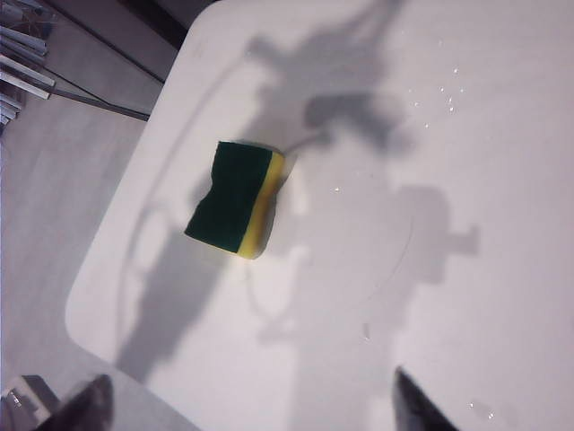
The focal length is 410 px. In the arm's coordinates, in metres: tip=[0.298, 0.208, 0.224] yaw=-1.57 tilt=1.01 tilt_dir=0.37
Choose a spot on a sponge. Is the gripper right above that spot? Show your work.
Sponge: pixel (235, 197)
Going straight down, the gripper lands at: (447, 375)
Gap right in the image ≈ -0.172 m
Gap up in the image ≈ 0.151 m
Image right, in the arm's axes = (cos(yaw), sin(yaw)) = (cos(-1.57), sin(-1.57)) = (0.001, -1.000)
Image up, in the arm's axes = (-sin(yaw), cos(yaw)) = (1.000, 0.001)
Move = gap right × image right + gap up × image up = -0.172 × (0.001, -1.000) + 0.151 × (1.000, 0.001) = (0.151, 0.172) m
New position = tip + move = (0.298, 0.208) + (0.151, 0.172) = (0.449, 0.380) m
Distance to move = √(0.151² + 0.172²) = 0.229 m
Lined up (within 0.02 m)? 0.229 ≥ 0.02, so no
